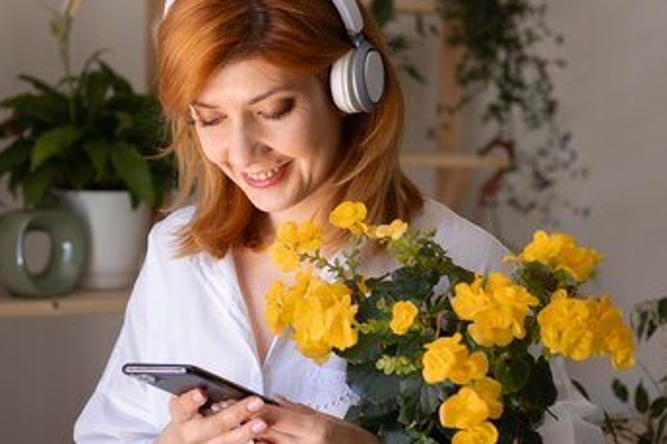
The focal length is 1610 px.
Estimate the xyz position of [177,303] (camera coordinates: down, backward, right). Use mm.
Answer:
(85, -1672, -162)

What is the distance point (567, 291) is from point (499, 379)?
10cm

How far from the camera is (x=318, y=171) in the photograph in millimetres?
1597

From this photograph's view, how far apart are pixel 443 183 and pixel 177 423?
76.0 inches

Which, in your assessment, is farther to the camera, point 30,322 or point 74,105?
point 30,322

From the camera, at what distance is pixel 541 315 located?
1378 millimetres

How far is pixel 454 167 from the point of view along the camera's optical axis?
10.7 feet

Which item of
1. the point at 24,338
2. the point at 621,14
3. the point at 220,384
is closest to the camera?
the point at 220,384

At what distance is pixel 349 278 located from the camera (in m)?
1.52

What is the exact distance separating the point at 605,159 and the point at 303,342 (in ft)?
7.85

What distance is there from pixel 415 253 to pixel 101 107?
3.47 feet

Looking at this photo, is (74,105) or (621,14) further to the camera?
(621,14)

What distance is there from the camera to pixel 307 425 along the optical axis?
4.61ft

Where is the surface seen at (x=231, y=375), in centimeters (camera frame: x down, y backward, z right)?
(15, -161, -10)

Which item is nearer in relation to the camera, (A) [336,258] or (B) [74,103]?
(A) [336,258]

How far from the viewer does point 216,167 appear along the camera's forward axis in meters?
1.69

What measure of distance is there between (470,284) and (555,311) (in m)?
0.09

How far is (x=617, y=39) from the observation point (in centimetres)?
365

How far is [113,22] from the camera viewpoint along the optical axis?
290cm

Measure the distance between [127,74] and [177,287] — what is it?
1.30m

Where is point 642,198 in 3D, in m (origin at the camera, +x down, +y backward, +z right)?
(-0.05, -3.74, 0.71)

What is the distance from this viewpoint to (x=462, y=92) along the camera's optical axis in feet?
11.0

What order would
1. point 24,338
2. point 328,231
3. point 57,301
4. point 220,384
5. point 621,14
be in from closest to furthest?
1. point 220,384
2. point 328,231
3. point 57,301
4. point 24,338
5. point 621,14
